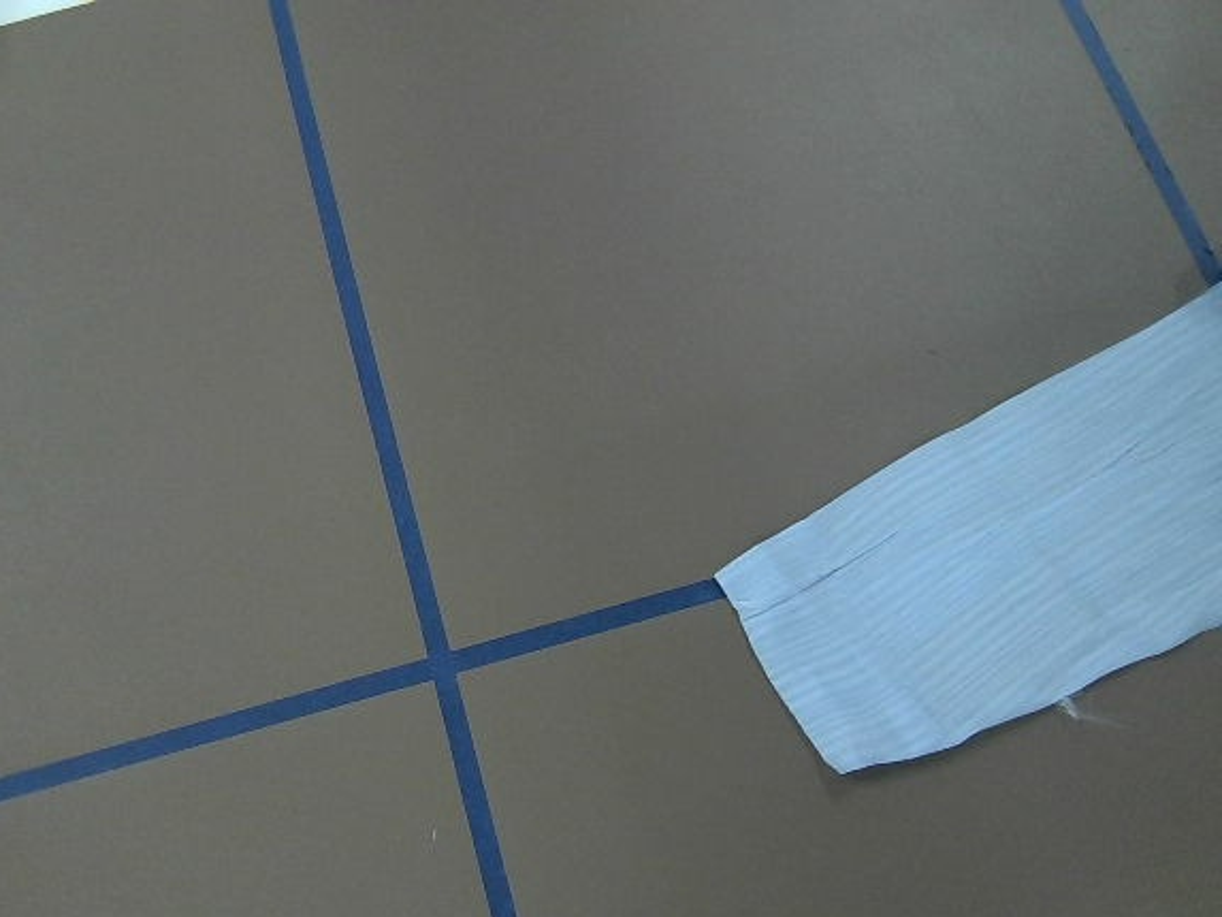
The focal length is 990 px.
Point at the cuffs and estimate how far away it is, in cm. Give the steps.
Position in the image: (967, 608)
Edge pixels: (963, 425), (1102, 678)
Size in pixels = √((1102 - 963)² + (678 - 425)²) = 289 px
Actual size ≈ 12.4 cm
Depth = focal length · actual size / size in pixels = 990 · 12.4 / 289 = 42.5 cm
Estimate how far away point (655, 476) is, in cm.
45.5
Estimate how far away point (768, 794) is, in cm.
41.7
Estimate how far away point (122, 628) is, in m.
0.445
